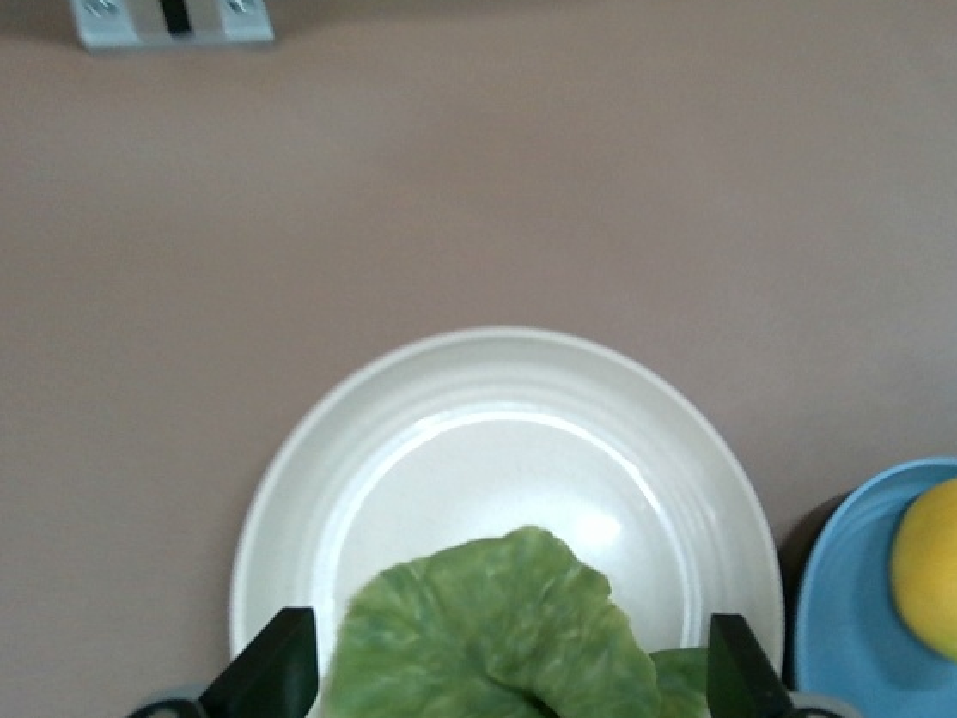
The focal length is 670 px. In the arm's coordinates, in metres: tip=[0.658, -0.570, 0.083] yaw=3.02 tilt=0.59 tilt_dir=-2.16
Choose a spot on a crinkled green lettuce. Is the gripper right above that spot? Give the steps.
Crinkled green lettuce: pixel (490, 677)
Going straight down, the gripper lands at: (466, 661)
Error right in the picture ≈ 0.009 m
Error up in the picture ≈ -0.005 m
Picture right, in the arm's axes = (cos(yaw), sin(yaw)) = (cos(3.02), sin(3.02)) = (-0.993, 0.121)
Picture up, in the arm's axes = (-sin(yaw), cos(yaw)) = (-0.121, -0.993)
Move = error right × picture right + error up × picture up = 0.009 × (-0.993, 0.121) + (-0.005) × (-0.121, -0.993) = (-0.008, 0.006) m
Goal = tip + move = (0.658, -0.570) + (-0.008, 0.006) = (0.650, -0.564) m
Distance to move = √((-0.008)² + 0.006²) = 0.010 m
Lined up (within 0.02 m)? 0.010 < 0.02, so yes
